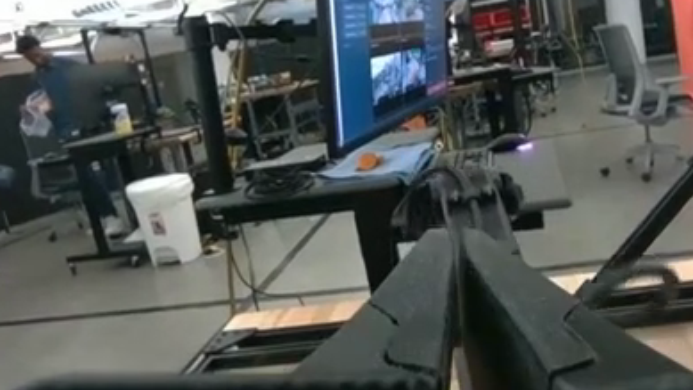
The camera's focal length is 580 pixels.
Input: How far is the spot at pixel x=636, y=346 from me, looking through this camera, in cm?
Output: 6.1 cm.
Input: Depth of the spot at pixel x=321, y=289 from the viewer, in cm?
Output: 318.5 cm.
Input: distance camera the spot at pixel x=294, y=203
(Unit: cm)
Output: 122.1 cm.
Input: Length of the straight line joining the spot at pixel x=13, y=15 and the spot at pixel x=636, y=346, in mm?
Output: 5784 mm.
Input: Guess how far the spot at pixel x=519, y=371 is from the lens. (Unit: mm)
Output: 68 mm.
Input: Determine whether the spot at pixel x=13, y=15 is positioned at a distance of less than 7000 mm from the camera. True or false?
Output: True.
